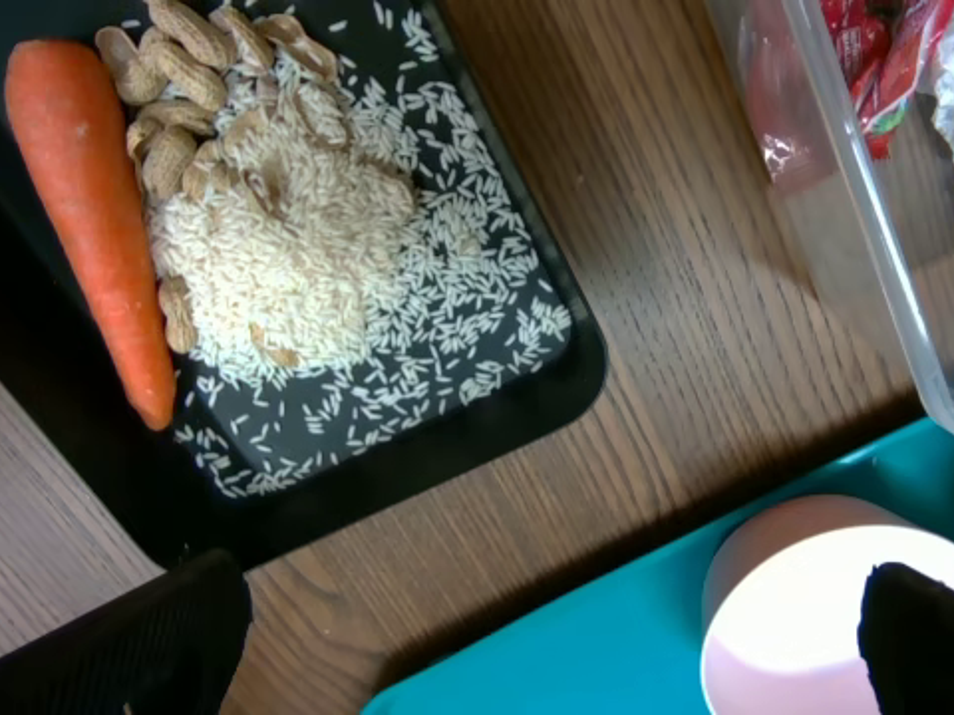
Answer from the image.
In the wrist-mounted camera's frame, is an up or a down shift needed to point at the carrot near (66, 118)?
A. down
B. up
B

Relative to the gripper, how far over to the left or right is the carrot?
A. right by 6.0 in
B. left by 6.0 in
B

How far ahead, along the approach direction, is the carrot from the gripper fingers?
A. 5.5 in
B. 8.0 in
A

